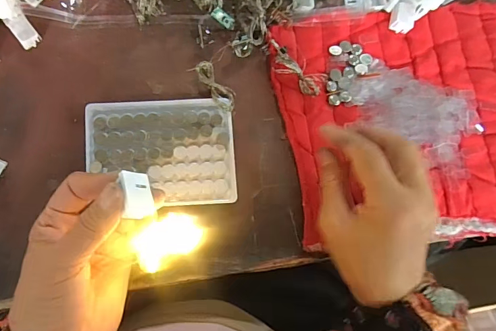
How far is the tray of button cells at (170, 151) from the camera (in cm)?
33.7
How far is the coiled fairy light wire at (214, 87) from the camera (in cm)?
34.9
